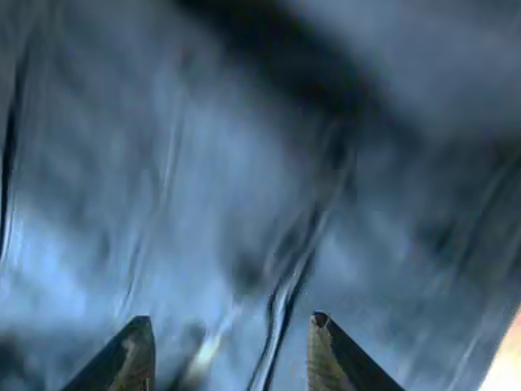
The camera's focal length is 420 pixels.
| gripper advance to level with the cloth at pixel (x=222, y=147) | 7.8 cm |
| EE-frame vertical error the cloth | up 2.1 cm |
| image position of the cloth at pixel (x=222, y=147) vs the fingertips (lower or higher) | higher |
